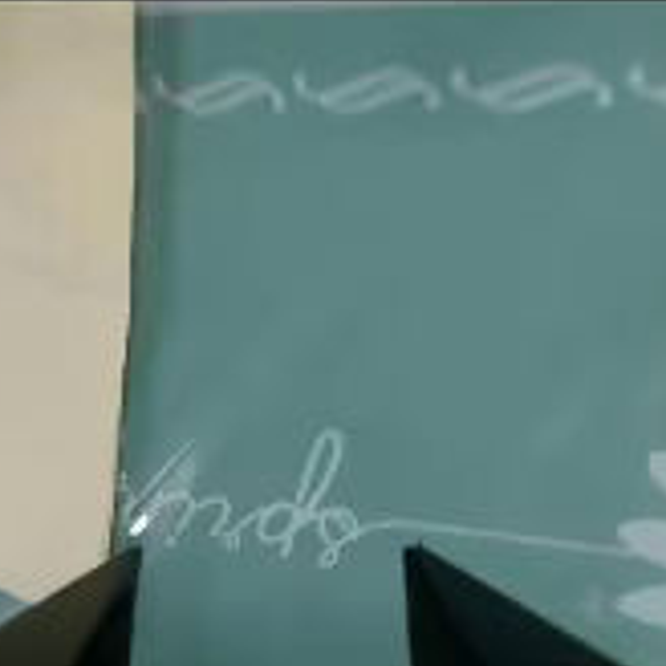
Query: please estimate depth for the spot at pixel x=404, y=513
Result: About 26.7 centimeters.
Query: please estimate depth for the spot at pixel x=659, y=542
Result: About 24.9 centimeters.
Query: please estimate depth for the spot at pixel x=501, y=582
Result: About 26.6 centimeters.
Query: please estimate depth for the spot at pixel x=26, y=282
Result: About 27.1 centimeters.
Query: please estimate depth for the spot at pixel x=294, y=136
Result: About 23.7 centimeters.
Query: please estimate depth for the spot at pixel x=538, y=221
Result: About 22.9 centimeters.
